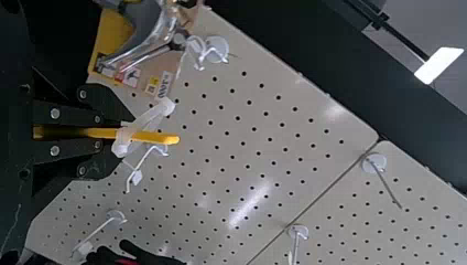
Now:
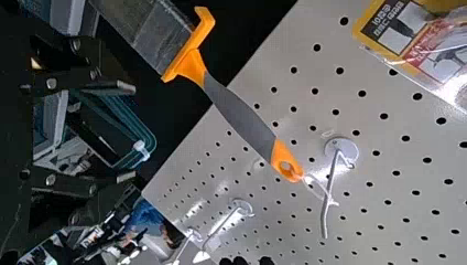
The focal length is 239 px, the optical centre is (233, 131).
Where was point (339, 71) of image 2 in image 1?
[135, 95]
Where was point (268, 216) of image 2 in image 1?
[137, 217]
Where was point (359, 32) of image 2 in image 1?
[92, 71]
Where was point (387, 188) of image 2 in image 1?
[192, 163]
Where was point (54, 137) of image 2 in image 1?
out of view
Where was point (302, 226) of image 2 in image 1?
[162, 215]
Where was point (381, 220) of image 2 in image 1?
[202, 187]
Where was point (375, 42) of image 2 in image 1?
[100, 74]
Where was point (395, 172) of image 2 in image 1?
[191, 150]
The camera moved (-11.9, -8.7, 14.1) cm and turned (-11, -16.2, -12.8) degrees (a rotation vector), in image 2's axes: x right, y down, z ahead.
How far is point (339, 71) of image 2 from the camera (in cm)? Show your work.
Match in image 1: (135, 95)
Lens distortion: small
With the camera's turn undone = (135, 95) rotated by (11, 16.2, 12.8) degrees = (219, 37)
Parallax in x = 219 - 339 = -120 px
Pixels from centre = 219 - 233 = -14 px
Depth = (focal length * move right - pixels from centre * move ahead) / parallax = (239 * (-11.9) - (-14) * 14.1) / (-120) = (-2844.1 - (-197.4)) / (-120) = -2646.7 / (-120) = 22.1 cm
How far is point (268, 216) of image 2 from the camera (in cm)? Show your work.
Match in image 1: (137, 217)
Lens distortion: small
With the camera's turn undone = (137, 217) rotated by (11, 16.2, 12.8) degrees = (201, 150)
Parallax in x = 201 - 268 = -67 px
Pixels from centre = 201 - 233 = -32 px
Depth = (focal length * move right - pixels from centre * move ahead) / parallax = (239 * (-11.9) - (-32) * 14.1) / (-67) = (-2844.1 - (-451.2)) / (-67) = -2392.9 / (-67) = 35.7 cm
